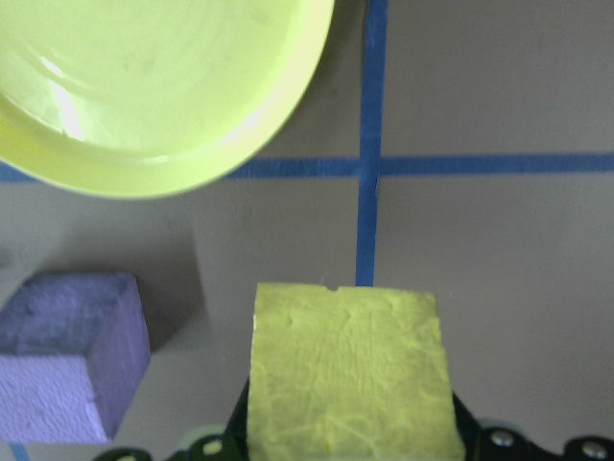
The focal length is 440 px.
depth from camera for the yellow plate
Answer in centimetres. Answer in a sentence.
Relative to the camera, the yellow plate sits at a depth of 19.7 centimeters.

